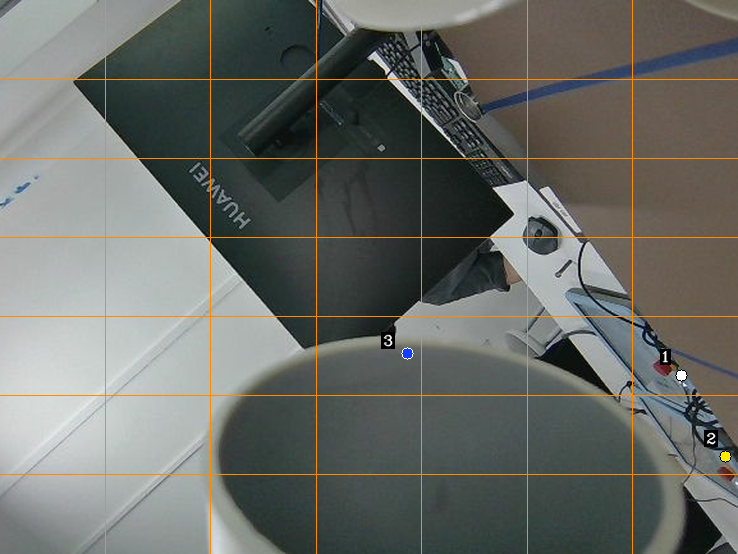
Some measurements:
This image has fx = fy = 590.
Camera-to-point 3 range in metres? 0.152 meters.
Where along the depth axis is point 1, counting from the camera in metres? 1.018 meters.
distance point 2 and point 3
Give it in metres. 1.237 meters.
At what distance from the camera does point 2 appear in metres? 1.142 meters.
